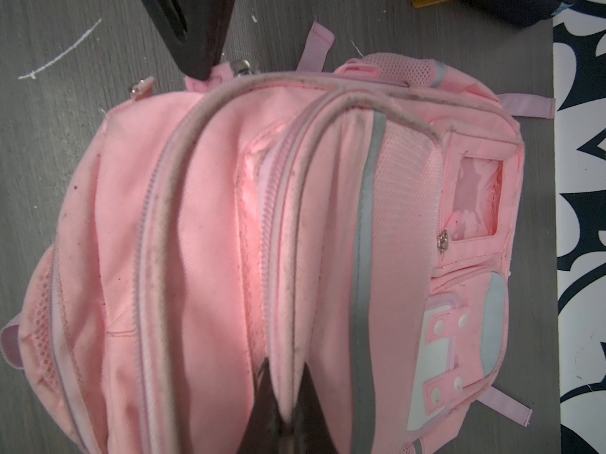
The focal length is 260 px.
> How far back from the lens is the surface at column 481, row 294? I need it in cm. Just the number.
23.4
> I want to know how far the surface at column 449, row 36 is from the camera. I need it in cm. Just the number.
33.0
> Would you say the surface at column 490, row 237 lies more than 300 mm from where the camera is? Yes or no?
no
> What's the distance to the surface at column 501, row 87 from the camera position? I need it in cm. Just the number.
36.5
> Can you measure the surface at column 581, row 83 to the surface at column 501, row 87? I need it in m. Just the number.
0.133
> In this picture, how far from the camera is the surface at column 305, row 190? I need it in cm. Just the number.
7.5
